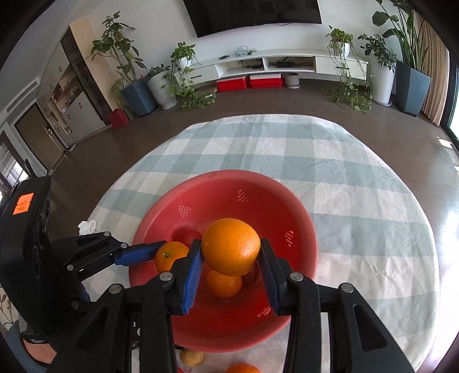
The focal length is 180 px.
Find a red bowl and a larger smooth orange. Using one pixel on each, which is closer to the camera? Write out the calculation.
Red bowl: pixel (241, 321), depth ≈ 13.4 cm
Larger smooth orange: pixel (230, 248), depth ≈ 10.0 cm
Depths: 10.0 < 13.4
Answer: larger smooth orange
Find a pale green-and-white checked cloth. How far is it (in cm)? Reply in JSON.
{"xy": [375, 237], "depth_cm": 16.4}
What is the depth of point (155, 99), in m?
1.860
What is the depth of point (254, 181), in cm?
19.8
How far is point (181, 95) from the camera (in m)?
1.745
